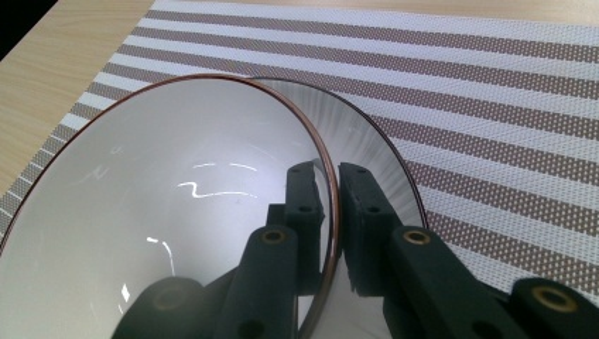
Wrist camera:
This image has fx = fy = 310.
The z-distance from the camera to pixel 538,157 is 141 millimetres.
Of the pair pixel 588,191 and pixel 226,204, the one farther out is pixel 226,204.
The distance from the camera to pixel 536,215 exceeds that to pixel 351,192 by 45 millimetres.
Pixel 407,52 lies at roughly 188 millimetres from the camera.
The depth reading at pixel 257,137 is 153 millimetres.
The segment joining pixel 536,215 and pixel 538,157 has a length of 29 millimetres.
